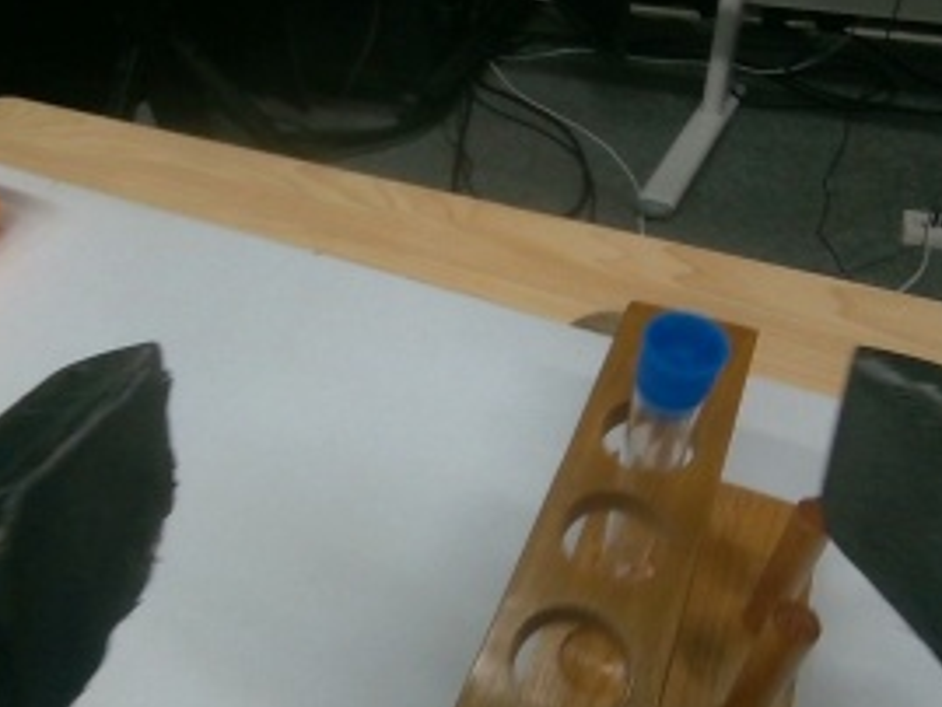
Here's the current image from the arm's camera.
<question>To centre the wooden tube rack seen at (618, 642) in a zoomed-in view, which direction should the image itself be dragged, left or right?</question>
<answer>Left</answer>
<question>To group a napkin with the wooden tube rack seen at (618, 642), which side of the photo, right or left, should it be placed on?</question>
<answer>Right</answer>
